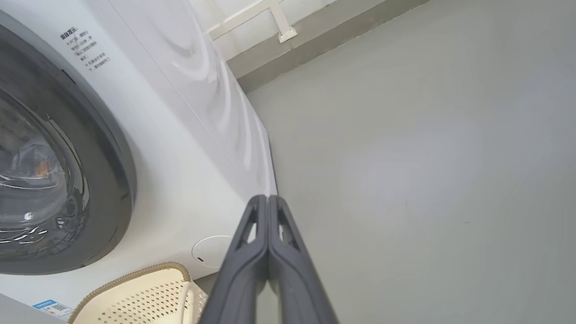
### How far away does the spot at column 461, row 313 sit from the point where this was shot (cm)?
40.4cm.

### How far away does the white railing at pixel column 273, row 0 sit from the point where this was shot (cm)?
99.1cm.

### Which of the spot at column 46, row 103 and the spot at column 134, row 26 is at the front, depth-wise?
The spot at column 46, row 103.

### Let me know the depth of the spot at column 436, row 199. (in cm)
52.5cm.

